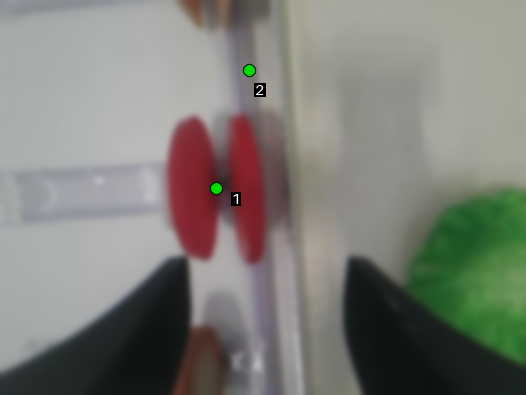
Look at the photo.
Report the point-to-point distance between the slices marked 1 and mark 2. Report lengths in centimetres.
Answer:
7.8
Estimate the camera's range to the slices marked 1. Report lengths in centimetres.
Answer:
25.7
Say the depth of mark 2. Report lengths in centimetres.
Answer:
25.9
